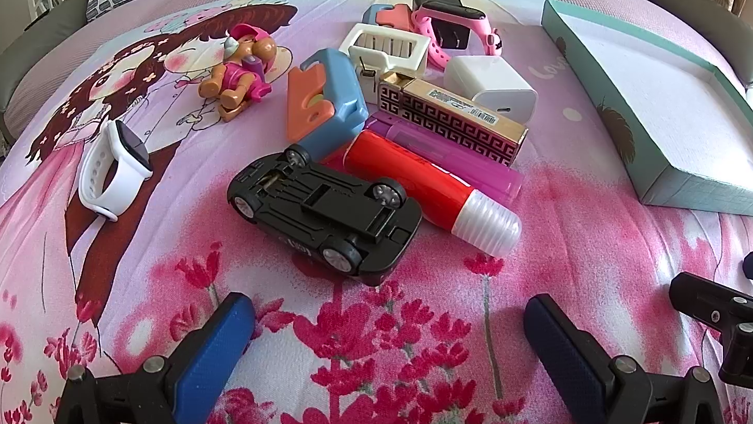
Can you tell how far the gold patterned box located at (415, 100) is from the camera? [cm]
15.2 cm
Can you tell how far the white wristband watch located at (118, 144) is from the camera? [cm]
11.8 cm
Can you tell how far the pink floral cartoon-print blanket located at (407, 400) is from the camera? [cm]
8.6 cm
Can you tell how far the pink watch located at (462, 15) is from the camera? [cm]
16.6 cm
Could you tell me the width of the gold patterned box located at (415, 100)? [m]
0.022 m
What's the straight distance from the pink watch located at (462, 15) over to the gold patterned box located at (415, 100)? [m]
0.072 m
